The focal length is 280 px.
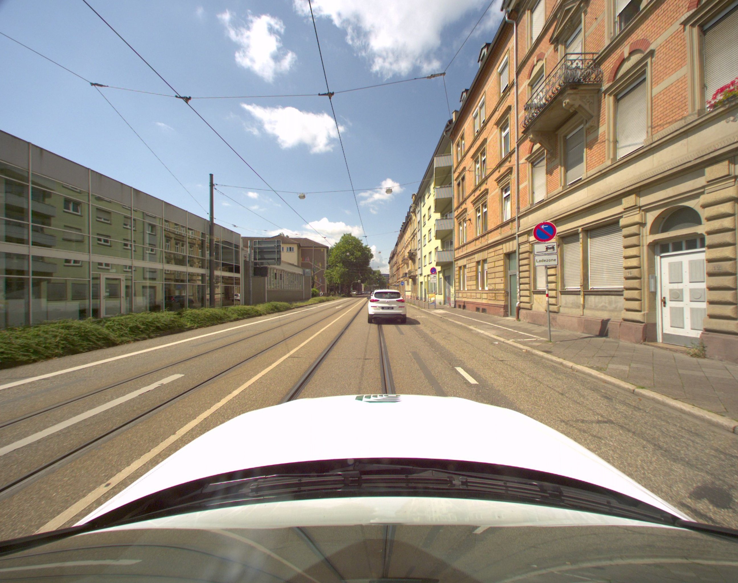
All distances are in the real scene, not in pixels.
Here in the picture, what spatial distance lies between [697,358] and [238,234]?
2965 centimetres

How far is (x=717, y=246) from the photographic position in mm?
5553

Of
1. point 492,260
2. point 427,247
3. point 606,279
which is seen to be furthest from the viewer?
point 427,247

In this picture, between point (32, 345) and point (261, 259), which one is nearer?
point (32, 345)

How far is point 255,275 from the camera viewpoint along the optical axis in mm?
28525

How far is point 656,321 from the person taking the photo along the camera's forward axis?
23.2 feet

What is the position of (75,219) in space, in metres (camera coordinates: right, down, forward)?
(-19.65, -4.58, 18.13)

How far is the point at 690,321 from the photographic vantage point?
20.8 feet

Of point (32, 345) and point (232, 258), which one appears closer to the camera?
point (32, 345)

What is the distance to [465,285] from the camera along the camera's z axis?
2155cm

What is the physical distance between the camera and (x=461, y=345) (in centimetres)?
774

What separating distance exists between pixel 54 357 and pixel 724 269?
14754mm

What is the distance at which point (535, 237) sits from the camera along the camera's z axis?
8049mm

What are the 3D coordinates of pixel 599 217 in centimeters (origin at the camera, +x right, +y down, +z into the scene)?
(690, -218, 844)

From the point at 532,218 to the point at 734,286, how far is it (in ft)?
24.2

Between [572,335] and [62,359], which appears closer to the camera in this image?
[62,359]

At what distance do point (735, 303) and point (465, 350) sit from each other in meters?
5.10

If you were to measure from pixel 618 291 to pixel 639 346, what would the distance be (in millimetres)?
1759

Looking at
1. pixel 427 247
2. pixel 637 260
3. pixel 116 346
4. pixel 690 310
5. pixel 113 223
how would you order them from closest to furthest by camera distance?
1. pixel 690 310
2. pixel 637 260
3. pixel 116 346
4. pixel 113 223
5. pixel 427 247

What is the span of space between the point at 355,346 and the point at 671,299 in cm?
794

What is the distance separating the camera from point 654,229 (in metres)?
7.00

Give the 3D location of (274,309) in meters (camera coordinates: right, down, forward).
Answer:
(-7.88, 1.54, 21.82)

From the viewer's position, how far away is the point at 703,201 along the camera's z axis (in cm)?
570
